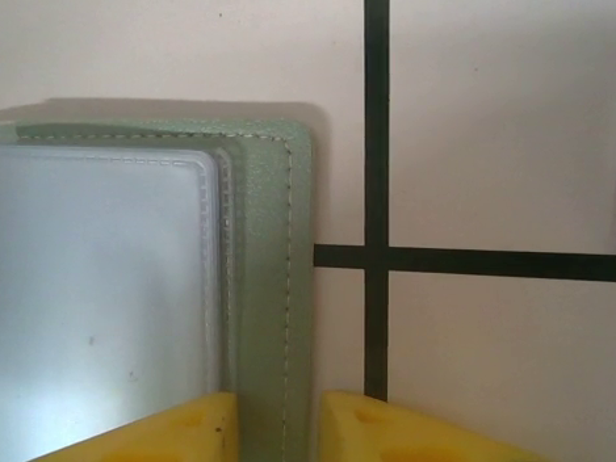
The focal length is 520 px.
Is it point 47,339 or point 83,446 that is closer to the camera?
point 83,446

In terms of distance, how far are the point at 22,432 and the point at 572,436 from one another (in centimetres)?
10.2

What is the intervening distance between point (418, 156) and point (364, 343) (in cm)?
3.2

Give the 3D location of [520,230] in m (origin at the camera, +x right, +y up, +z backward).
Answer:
(0.031, 0.000, -0.079)

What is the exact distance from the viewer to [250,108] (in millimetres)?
89

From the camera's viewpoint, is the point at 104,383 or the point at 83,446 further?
the point at 104,383

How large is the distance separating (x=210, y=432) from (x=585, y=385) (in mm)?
56

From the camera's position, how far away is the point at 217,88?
0.090m

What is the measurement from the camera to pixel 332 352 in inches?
3.56

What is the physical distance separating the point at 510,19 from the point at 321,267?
4.7 centimetres

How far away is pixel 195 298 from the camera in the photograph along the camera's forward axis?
3.47 inches

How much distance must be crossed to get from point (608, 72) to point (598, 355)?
40mm

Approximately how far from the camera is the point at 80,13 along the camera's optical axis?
9.6cm

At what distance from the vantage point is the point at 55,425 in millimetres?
100

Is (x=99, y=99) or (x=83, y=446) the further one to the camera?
(x=99, y=99)

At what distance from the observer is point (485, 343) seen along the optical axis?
0.273 ft

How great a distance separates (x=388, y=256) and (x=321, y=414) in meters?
0.030

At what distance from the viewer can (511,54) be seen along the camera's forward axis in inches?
3.01

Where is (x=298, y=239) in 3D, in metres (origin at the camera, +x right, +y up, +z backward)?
(-0.002, -0.001, -0.088)

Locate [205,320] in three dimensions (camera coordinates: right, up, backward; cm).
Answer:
(-1.8, -1.6, -8.9)

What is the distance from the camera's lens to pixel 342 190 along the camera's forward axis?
8.6cm
